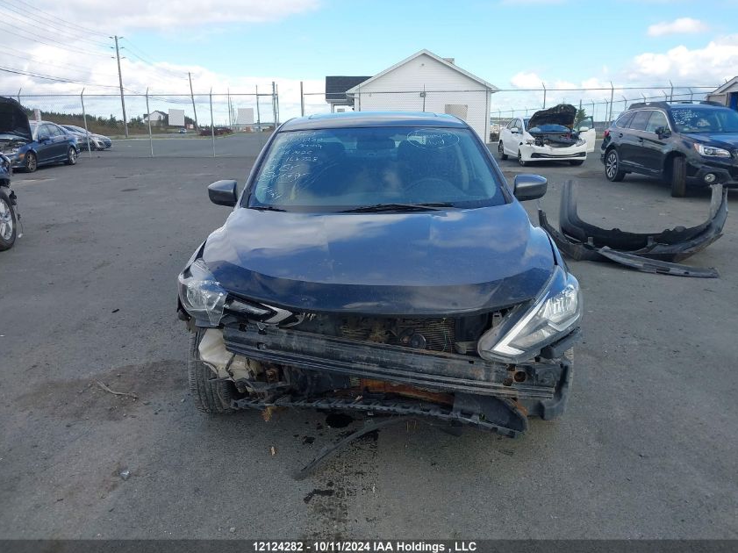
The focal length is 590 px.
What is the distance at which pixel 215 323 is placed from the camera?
289cm

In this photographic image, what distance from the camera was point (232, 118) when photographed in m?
31.3

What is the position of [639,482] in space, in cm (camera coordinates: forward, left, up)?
(293, -134, -102)

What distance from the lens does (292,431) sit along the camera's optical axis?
342 cm

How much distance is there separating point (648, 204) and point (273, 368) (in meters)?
10.8

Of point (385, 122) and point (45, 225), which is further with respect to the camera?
point (45, 225)

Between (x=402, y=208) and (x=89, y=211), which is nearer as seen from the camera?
(x=402, y=208)

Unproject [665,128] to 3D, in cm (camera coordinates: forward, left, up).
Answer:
(1231, -619, 309)

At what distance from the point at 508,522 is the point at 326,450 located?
3.07 ft

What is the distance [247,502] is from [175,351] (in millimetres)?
2061

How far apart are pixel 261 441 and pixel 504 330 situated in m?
1.54

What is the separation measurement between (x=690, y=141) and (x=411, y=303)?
36.8ft

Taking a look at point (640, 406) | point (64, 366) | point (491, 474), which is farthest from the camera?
point (64, 366)

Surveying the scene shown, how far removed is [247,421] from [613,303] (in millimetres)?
3847

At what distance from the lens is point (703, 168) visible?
1137 centimetres

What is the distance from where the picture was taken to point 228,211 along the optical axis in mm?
10720

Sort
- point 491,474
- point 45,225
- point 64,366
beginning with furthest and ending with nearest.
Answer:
point 45,225, point 64,366, point 491,474

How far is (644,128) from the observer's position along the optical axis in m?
13.3

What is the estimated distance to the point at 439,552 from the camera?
8.18ft

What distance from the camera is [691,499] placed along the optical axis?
9.17 ft

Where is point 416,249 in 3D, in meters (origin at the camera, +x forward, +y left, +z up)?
(3.02, -0.24, 0.14)

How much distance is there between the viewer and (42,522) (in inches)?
105

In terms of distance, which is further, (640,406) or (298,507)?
(640,406)
